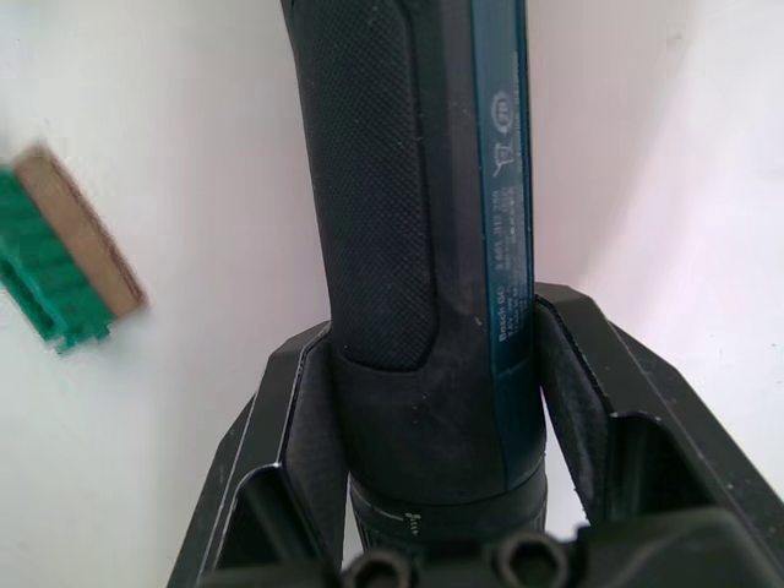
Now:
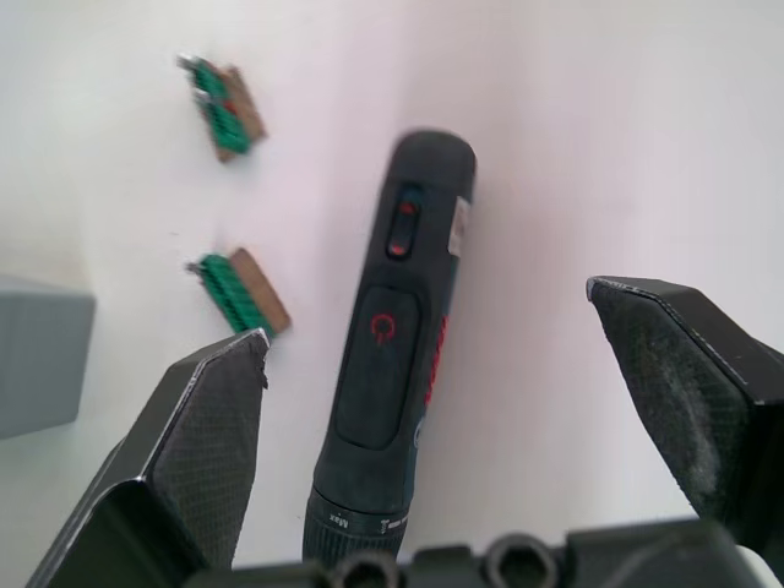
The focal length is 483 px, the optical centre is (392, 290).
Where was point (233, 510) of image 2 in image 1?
on the gripper
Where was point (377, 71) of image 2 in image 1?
out of view
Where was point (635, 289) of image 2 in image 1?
on the gripper
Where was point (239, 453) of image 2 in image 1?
on the gripper
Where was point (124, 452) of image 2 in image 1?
on the gripper
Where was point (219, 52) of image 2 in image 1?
out of view
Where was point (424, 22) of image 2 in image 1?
out of view
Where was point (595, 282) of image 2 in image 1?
on the gripper
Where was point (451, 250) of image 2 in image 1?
moved
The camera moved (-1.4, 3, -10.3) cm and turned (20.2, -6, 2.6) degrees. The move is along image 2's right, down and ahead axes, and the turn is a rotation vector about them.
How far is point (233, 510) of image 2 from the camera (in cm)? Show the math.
In image 1: it moves with the camera, so can't triangulate
Depth ≈ 7.8 cm
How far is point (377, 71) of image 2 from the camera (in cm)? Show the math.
In image 1: out of view, so can't triangulate
Depth ≈ 20.7 cm
